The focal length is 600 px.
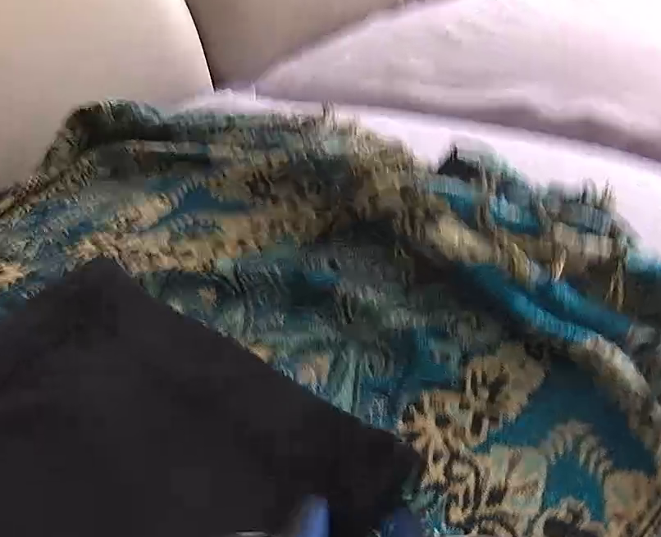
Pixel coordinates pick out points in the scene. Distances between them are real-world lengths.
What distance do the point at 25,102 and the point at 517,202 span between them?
0.44m

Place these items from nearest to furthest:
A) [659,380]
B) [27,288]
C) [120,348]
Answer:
[659,380], [120,348], [27,288]

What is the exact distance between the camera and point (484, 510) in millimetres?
171

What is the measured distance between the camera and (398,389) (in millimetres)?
210

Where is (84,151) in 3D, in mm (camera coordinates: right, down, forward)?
(-197, -99, 462)

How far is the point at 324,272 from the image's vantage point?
25.9 cm

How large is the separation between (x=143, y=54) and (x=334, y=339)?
0.47 meters

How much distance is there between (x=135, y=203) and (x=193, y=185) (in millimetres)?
38

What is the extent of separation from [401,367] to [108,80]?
0.47 meters

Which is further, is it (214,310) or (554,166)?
(554,166)

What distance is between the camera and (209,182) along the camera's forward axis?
355mm

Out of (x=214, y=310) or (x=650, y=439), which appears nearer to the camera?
(x=650, y=439)

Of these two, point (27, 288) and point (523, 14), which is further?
point (523, 14)

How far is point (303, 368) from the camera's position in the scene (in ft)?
0.73

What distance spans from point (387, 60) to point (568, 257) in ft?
1.41

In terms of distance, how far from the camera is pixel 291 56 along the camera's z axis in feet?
2.35

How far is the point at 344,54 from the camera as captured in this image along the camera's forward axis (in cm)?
66.2

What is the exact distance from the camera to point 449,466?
18.4 centimetres

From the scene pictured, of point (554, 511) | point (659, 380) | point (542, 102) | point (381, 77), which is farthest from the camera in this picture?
point (381, 77)

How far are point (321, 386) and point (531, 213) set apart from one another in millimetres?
119

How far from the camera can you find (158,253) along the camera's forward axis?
303 mm

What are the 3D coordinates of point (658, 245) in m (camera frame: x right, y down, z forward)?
(0.161, -0.016, 0.274)

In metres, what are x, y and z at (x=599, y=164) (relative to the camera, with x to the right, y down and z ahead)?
(0.173, -0.073, 0.371)
